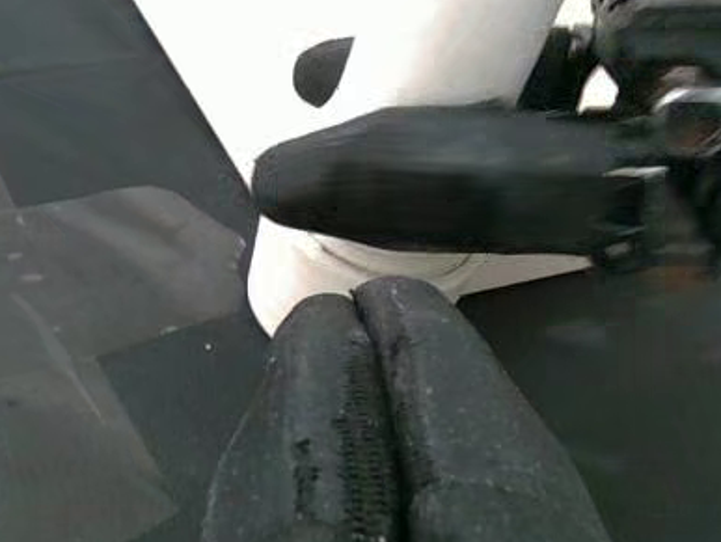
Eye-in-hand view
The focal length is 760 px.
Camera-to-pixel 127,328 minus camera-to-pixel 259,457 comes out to 114 mm.
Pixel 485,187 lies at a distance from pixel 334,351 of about 59 mm.
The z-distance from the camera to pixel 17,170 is 212 mm.
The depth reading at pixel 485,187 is 125 mm.
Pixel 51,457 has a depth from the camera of 150 mm.
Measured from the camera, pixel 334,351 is 75 mm away.
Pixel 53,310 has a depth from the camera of 179 mm.
